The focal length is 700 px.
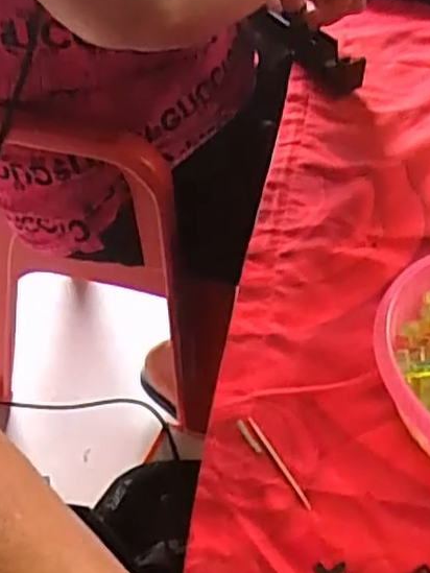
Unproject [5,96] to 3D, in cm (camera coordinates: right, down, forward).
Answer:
(-18.4, -16.7, 62.4)

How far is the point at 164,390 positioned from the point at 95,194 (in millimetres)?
354

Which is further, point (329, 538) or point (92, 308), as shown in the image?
point (92, 308)

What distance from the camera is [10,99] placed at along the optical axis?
0.618m

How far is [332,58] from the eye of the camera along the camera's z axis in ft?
2.108

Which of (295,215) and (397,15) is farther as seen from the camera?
(397,15)

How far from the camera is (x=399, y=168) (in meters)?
0.556

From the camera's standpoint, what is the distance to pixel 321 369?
0.424 meters

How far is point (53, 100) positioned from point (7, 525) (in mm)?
442

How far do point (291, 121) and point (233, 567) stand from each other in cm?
39.3

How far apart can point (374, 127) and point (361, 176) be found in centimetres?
8.0

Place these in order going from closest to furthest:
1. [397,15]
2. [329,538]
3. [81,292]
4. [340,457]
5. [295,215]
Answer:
[329,538] < [340,457] < [295,215] < [397,15] < [81,292]

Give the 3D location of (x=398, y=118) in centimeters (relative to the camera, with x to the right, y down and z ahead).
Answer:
(16.3, -14.9, 62.0)

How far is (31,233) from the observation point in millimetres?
704

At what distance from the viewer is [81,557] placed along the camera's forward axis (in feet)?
0.875

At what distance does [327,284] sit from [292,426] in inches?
4.59

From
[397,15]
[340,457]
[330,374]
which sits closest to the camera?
[340,457]

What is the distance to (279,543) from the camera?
0.344 meters

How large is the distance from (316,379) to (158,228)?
30.5 centimetres

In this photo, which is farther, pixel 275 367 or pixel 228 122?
pixel 228 122

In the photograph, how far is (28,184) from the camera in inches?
25.96

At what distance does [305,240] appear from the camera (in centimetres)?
49.8

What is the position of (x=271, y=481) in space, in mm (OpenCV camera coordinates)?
(30, 104, 367)
